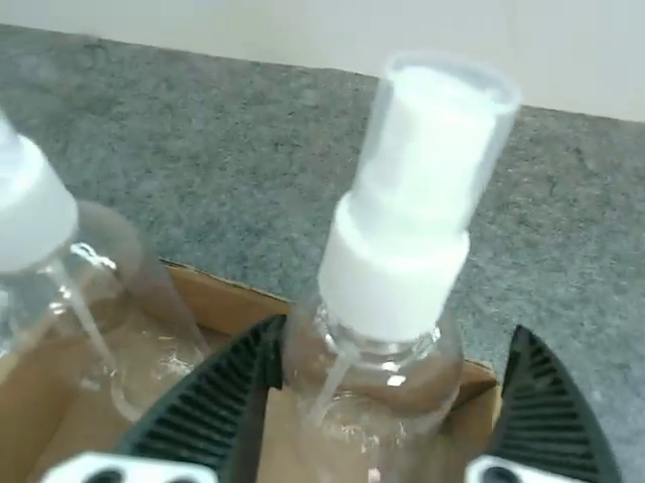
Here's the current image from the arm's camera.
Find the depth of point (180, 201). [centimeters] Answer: 22.9
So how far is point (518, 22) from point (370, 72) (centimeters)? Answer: 8.7
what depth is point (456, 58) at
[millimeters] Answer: 264
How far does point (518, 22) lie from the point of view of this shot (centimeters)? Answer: 24.2
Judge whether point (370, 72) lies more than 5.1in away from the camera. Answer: yes
